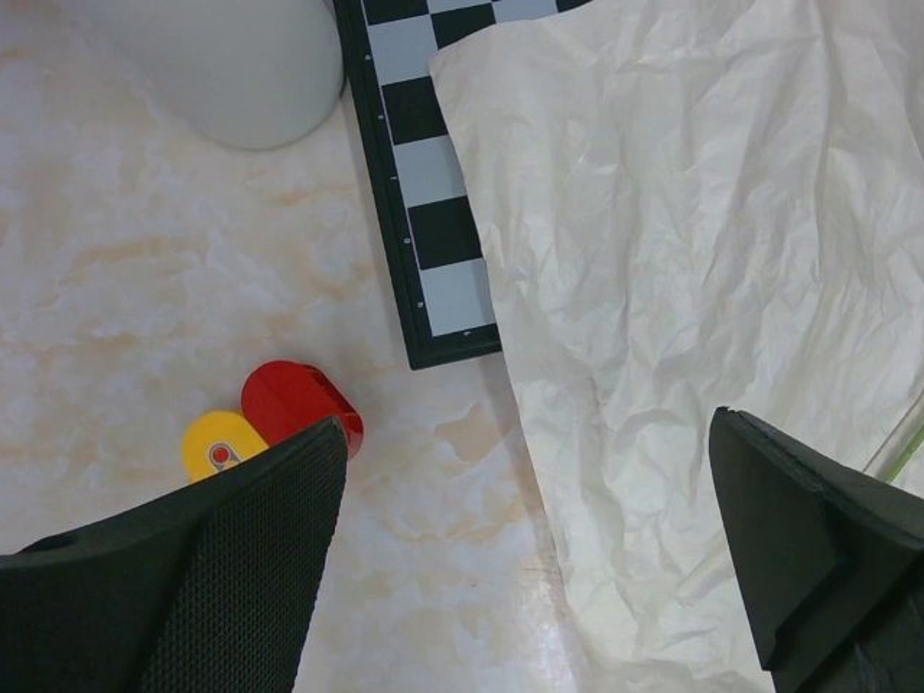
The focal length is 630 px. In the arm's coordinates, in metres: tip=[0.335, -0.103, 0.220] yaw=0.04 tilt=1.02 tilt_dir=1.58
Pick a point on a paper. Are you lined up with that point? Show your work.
Paper: pixel (748, 165)
Spot straight below the gripper: (517, 435)
Offset right in the picture ≈ 0.118 m
Offset up in the picture ≈ 0.139 m
Picture right, in the arm's axes = (cos(yaw), sin(yaw)) = (cos(0.04), sin(0.04)) = (0.999, 0.040)
Picture up, in the arm's axes = (-sin(yaw), cos(yaw)) = (-0.040, 0.999)
Move = offset right · picture right + offset up · picture up = 0.118 · (0.999, 0.040) + 0.139 · (-0.040, 0.999) = (0.112, 0.144) m
Goal = tip + move = (0.335, -0.103) + (0.112, 0.144) = (0.447, 0.041) m
Length of the move = √(0.112² + 0.144²) = 0.182 m
Lined up (within 0.02 m)? 0.182 ≥ 0.02, so no
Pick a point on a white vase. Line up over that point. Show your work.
White vase: pixel (238, 58)
Spot straight below the gripper: (517, 435)
Offset right in the picture ≈ -0.127 m
Offset up in the picture ≈ 0.165 m
Picture right, in the arm's axes = (cos(yaw), sin(yaw)) = (cos(0.04), sin(0.04)) = (0.999, 0.040)
Picture up, in the arm's axes = (-sin(yaw), cos(yaw)) = (-0.040, 0.999)
Move = offset right · picture right + offset up · picture up = -0.127 · (0.999, 0.040) + 0.165 · (-0.040, 0.999) = (-0.133, 0.160) m
Goal = tip + move = (0.335, -0.103) + (-0.133, 0.160) = (0.202, 0.057) m
Length of the move = √((-0.133)² + 0.160²) = 0.208 m
Lined up already (within 0.02 m)? 0.208 ≥ 0.02, so no
